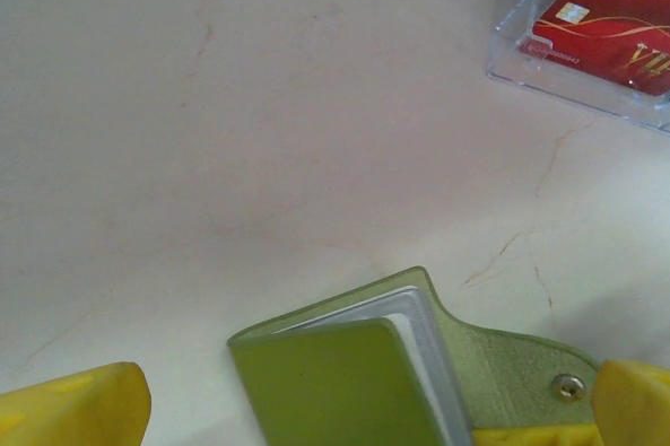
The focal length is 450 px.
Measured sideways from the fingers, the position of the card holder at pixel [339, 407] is 1 cm left.
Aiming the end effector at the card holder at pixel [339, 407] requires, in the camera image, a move down.
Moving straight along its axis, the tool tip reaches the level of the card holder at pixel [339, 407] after 3 cm.
